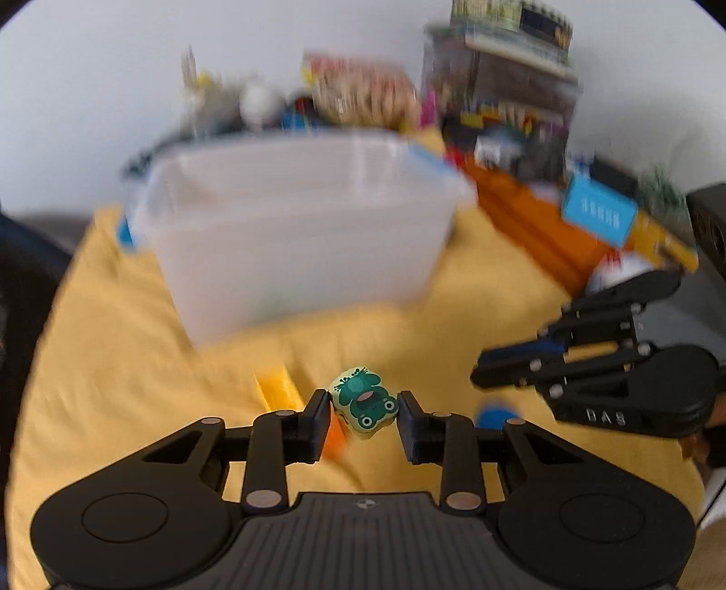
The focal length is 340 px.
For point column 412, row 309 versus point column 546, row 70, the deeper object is point column 546, row 70.
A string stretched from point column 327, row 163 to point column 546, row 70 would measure 46.9 centimeters.
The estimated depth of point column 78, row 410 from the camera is 19.9 centimeters.
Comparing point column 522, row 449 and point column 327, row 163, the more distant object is point column 327, row 163.
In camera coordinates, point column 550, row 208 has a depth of 39.4 centimeters.
